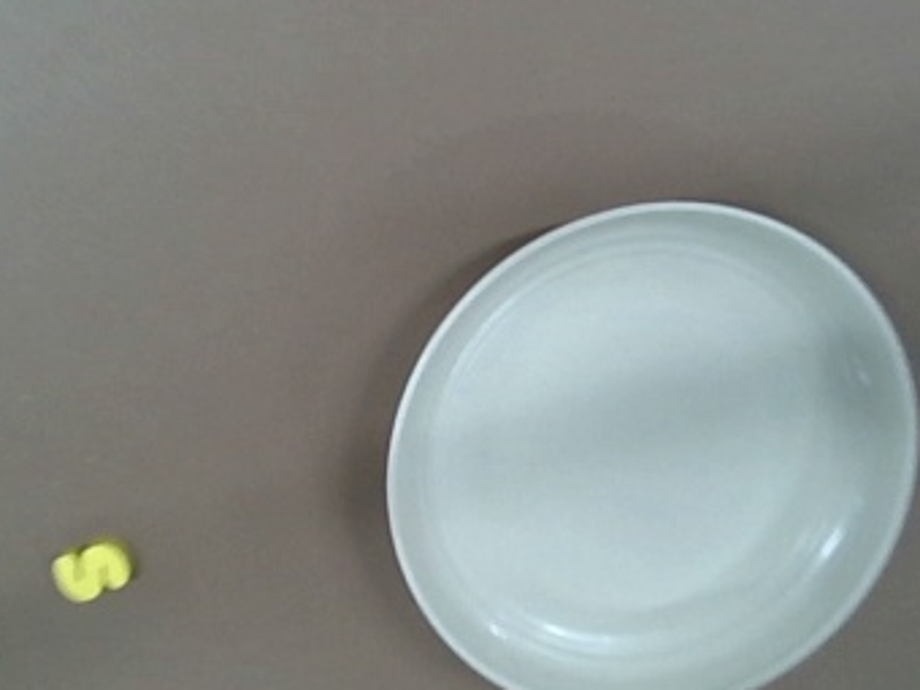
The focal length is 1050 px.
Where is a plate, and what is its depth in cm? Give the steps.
Location: (658, 428)
Edges: (460, 654), (846, 268)
Apparent size = √((846 − 460)² + (654 − 268)²) = 546 px
Actual size ≈ 19.9 cm
Distance from the camera = focal length × actual size ÷ apparent size = 1050 × 19.9 ÷ 546 = 38.3 cm
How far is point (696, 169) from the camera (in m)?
0.381
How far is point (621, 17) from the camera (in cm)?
36.4
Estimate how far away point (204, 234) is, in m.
0.365
